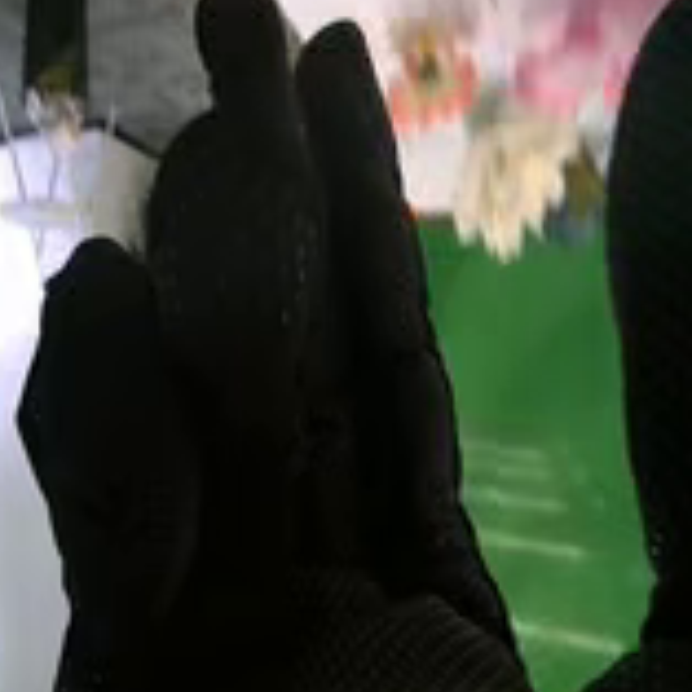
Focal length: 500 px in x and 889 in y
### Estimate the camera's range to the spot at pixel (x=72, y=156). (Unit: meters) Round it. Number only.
2.8

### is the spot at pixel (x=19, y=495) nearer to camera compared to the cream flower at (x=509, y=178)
Nope.

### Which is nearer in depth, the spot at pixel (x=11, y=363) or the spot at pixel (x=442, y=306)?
spot at pixel (x=442, y=306)

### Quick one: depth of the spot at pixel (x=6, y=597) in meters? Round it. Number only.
2.7

